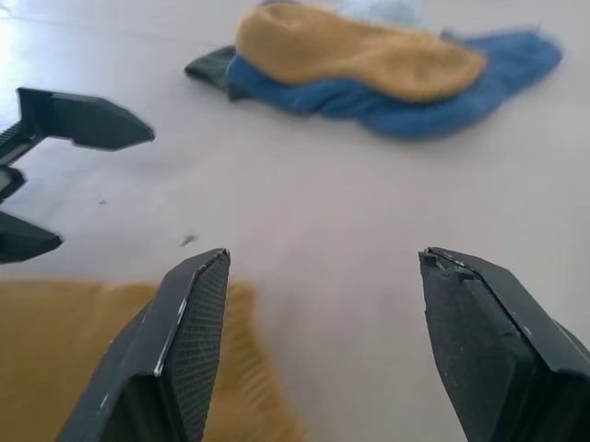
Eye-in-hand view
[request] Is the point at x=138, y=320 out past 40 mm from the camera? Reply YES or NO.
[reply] YES
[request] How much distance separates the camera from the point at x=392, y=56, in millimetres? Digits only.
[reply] 259
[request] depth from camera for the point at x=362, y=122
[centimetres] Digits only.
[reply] 28.9
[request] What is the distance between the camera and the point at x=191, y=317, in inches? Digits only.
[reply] 2.7
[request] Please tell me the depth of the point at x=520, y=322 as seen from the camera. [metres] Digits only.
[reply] 0.062
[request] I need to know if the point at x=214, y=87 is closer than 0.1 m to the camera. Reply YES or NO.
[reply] NO
